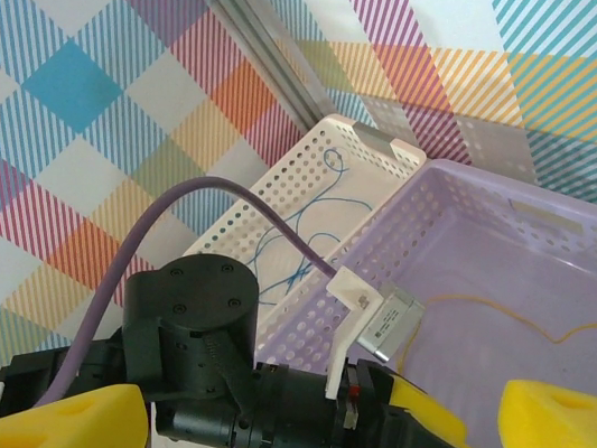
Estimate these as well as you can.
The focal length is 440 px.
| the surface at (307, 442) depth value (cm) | 23.8 |
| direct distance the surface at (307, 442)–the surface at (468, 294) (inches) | 9.9 |
